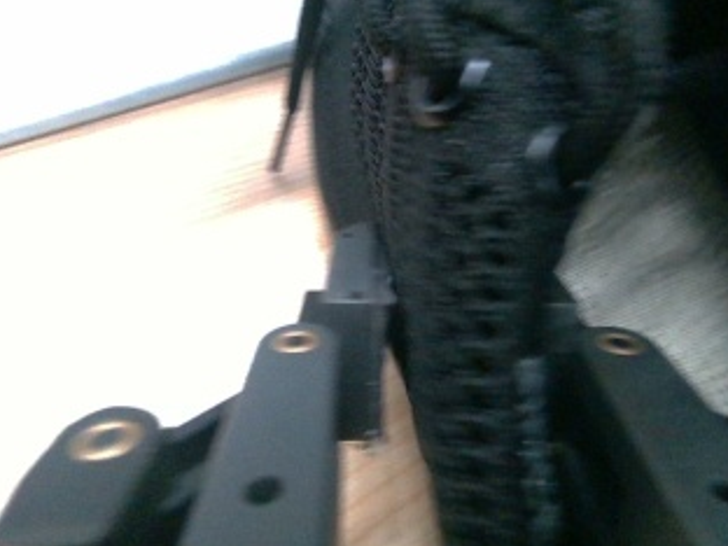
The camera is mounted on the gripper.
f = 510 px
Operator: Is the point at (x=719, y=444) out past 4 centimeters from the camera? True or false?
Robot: True.
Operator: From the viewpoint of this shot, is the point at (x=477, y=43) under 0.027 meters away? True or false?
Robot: False.
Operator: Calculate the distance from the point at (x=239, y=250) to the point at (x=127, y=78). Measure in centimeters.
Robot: Approx. 7.6 centimeters.
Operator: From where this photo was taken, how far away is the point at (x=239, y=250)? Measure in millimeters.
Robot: Approx. 149 millimeters.
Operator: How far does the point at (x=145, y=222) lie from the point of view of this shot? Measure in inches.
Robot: Approx. 6.0 inches.
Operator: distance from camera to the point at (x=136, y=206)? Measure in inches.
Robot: Approx. 6.0 inches.
